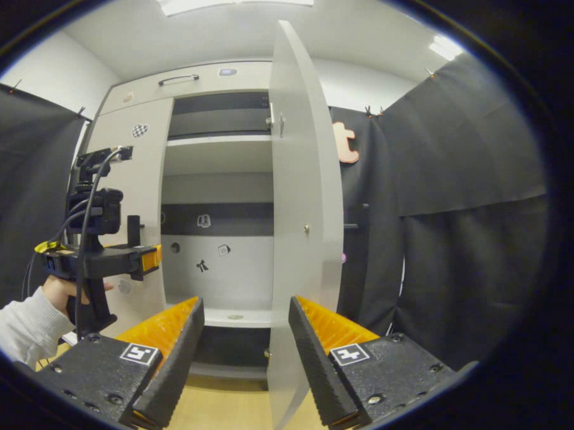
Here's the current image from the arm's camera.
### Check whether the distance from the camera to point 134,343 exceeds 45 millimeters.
yes

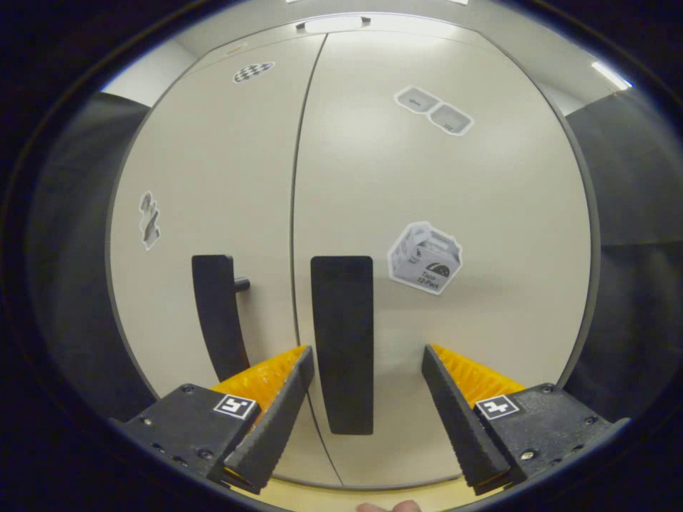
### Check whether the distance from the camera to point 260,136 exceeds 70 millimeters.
yes

